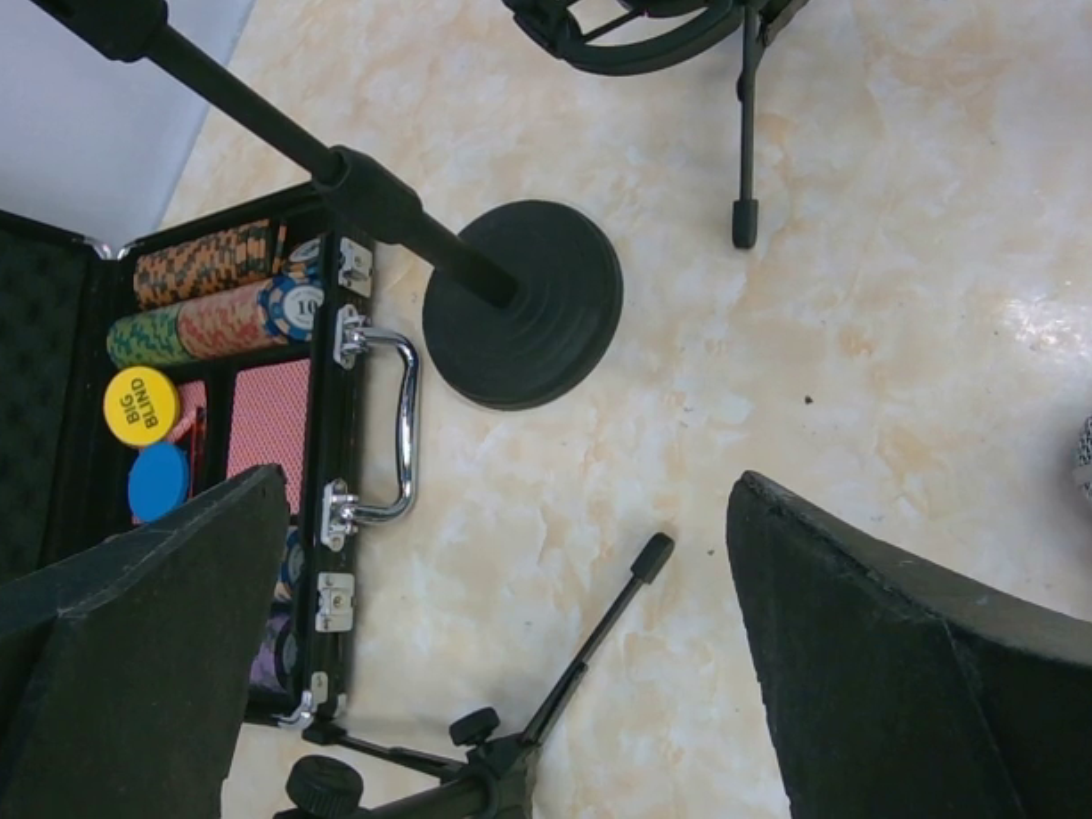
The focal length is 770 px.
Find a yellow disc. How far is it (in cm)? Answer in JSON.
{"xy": [143, 401], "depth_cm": 48.4}
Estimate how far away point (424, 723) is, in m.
0.371
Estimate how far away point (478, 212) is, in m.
0.431
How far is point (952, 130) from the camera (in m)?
0.316
